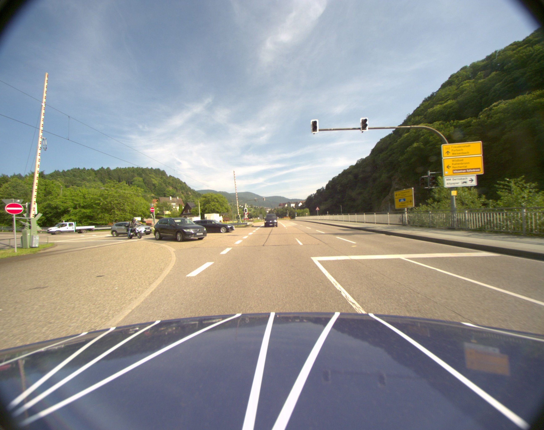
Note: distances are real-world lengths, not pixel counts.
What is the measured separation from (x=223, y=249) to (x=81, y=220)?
5501 centimetres

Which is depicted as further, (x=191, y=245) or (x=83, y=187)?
(x=83, y=187)

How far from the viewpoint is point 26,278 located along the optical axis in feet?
18.8

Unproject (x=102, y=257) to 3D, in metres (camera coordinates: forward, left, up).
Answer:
(8.54, 7.63, -1.81)

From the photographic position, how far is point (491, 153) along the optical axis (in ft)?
196

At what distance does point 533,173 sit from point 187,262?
85731 millimetres

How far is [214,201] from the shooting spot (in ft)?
239

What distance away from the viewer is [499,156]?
5734 centimetres

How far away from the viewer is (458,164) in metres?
11.4

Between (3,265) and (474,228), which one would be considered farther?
(474,228)

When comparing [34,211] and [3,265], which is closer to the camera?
[3,265]

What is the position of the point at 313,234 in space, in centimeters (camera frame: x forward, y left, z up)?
(1849, -392, -166)

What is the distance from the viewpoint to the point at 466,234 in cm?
1064

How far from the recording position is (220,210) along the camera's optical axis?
73135 millimetres

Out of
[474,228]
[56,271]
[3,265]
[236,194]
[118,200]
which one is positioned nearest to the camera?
[56,271]

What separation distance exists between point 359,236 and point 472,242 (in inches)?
269

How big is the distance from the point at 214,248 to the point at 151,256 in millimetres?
2955

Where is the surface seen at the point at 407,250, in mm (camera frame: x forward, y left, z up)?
(8872, -6219, -1555)

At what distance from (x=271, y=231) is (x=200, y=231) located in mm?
9319

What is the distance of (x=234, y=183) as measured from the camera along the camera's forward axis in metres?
30.1

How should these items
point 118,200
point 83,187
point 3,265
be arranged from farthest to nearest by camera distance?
1. point 83,187
2. point 118,200
3. point 3,265

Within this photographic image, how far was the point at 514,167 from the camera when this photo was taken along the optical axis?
60270 millimetres

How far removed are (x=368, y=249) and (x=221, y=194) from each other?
71.5 metres
